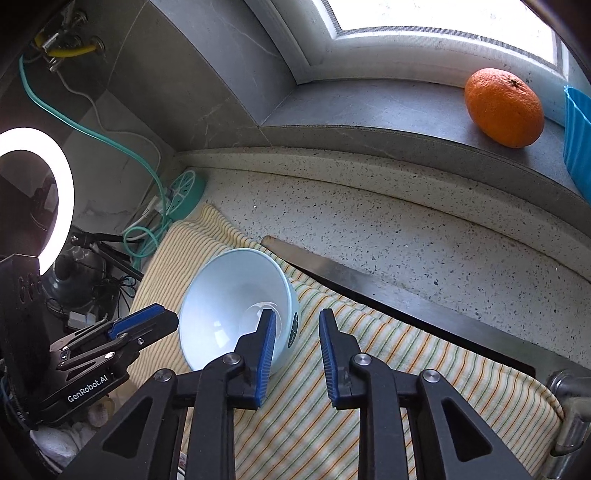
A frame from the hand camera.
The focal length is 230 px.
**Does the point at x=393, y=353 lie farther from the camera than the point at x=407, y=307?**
No

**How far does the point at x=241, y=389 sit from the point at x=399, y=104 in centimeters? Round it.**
About 26 cm

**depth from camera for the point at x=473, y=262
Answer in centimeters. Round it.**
About 17 cm

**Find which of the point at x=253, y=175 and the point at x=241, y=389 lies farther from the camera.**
The point at x=253, y=175

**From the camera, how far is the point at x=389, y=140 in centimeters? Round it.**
About 18 cm

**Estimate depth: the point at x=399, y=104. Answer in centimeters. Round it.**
About 18 cm

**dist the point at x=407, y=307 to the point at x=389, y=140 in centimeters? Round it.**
About 16 cm

